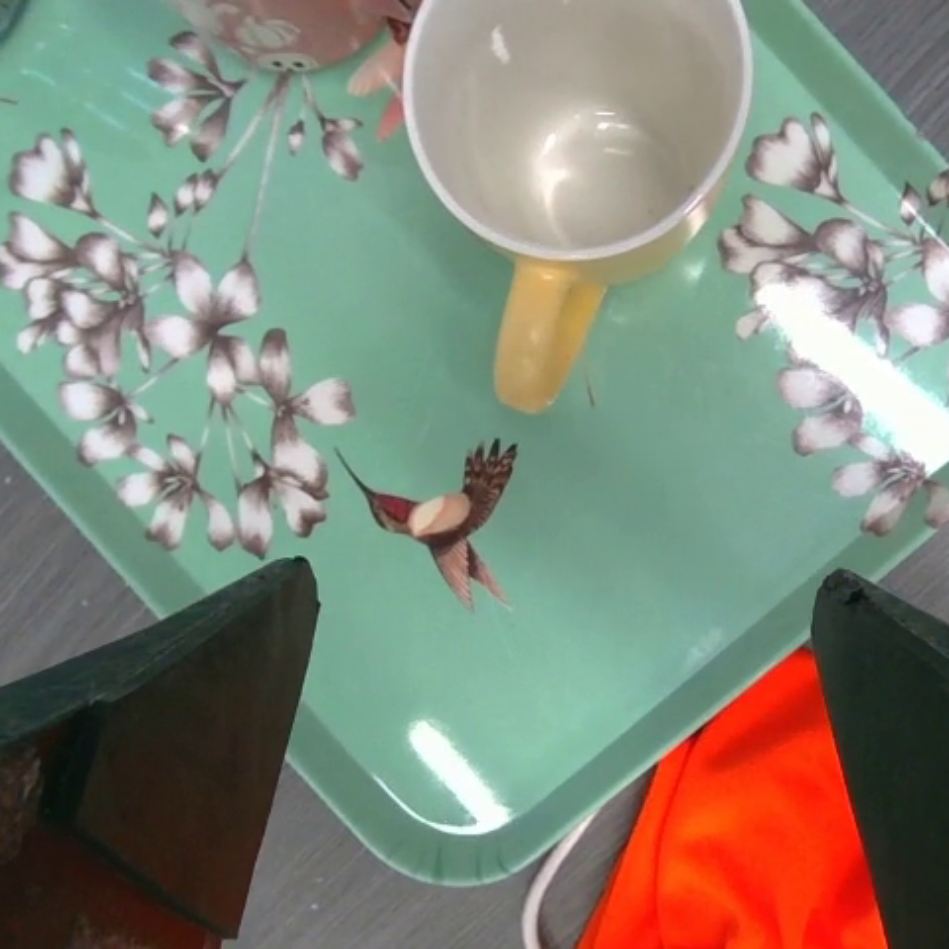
fingertips to the yellow handle along approach axis: 9 centimetres
the cream mug seen at 572,97 depth value: 27 centimetres
approach-axis distance from the fingertips to the tray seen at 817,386: 13 centimetres
sideways move to the tray: 9 centimetres to the right
